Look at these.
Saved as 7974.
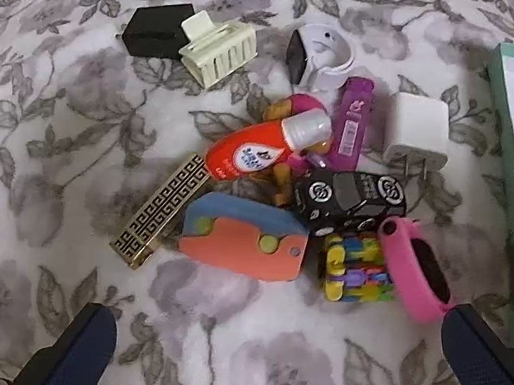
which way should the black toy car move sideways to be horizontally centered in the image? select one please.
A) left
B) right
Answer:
A) left
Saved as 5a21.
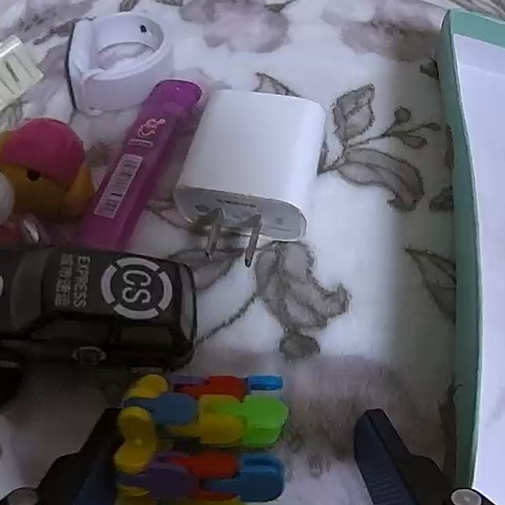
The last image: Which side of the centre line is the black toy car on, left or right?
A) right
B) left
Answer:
B) left
